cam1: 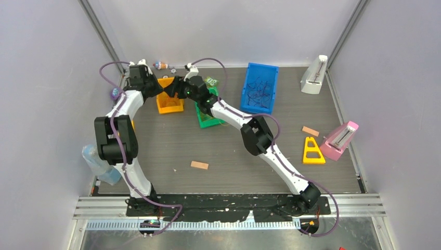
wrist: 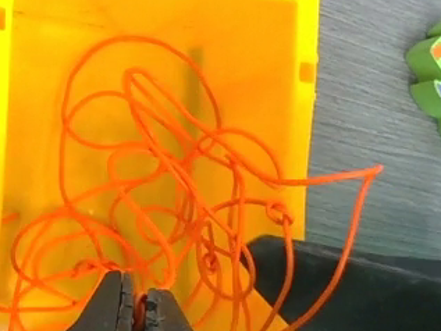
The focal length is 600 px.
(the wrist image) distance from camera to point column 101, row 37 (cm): 26.5
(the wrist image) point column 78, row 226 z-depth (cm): 25.6
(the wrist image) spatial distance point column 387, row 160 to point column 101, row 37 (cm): 17.5
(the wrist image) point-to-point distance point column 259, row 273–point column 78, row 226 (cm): 9.5
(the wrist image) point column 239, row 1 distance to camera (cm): 22.6
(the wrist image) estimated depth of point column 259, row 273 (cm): 19.7
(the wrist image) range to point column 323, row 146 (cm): 32.7
